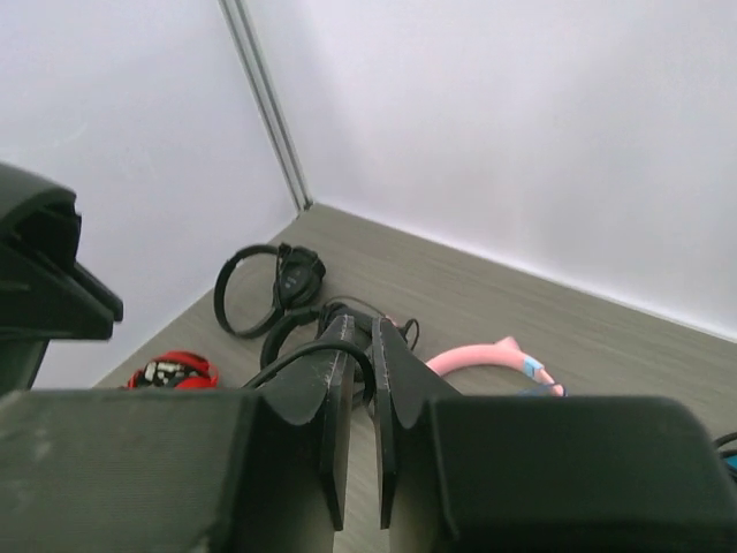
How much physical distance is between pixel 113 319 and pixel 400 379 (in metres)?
0.170

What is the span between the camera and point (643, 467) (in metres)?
0.032

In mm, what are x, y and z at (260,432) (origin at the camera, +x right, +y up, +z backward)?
(-10, -15, -42)

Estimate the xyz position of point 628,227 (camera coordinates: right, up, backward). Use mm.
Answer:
(306, 57, -532)

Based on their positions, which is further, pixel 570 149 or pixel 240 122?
pixel 240 122

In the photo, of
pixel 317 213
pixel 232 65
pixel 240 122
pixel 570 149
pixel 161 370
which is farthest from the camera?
pixel 317 213

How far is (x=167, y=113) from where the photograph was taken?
68.4 cm

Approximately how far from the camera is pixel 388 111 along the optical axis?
0.655m

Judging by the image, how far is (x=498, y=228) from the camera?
664 mm

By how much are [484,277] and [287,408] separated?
629mm

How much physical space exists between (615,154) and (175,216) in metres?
0.648

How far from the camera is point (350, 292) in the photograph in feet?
2.312

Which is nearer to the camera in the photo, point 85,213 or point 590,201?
point 590,201

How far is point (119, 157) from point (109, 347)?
30.6 cm

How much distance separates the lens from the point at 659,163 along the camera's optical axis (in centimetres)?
46.4

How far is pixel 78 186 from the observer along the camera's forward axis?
0.626 metres

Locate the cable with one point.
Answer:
(304, 348)

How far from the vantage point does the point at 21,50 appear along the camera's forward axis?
533 mm
